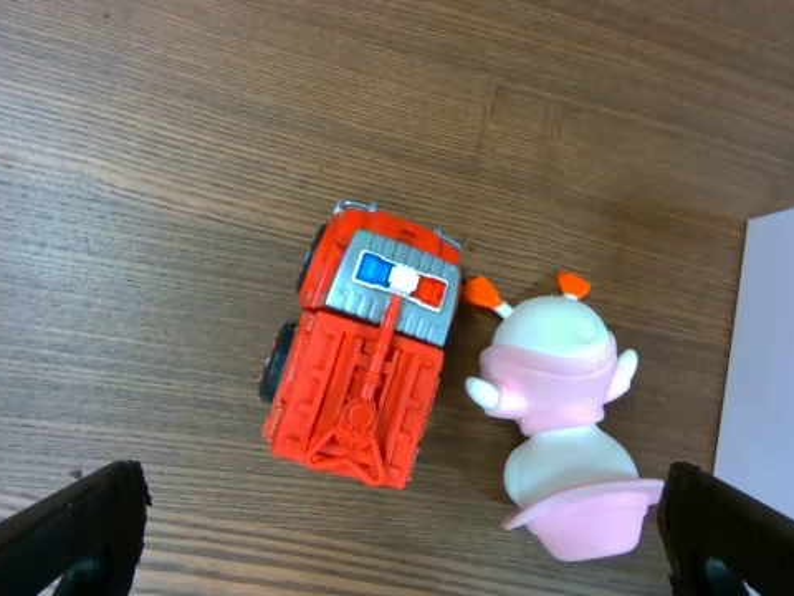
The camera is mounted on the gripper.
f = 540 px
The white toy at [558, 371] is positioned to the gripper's right.
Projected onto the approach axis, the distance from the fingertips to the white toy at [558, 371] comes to 4 inches.
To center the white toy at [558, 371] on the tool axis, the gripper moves 2 inches right and 2 inches down.
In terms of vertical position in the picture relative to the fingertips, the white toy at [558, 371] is further up.
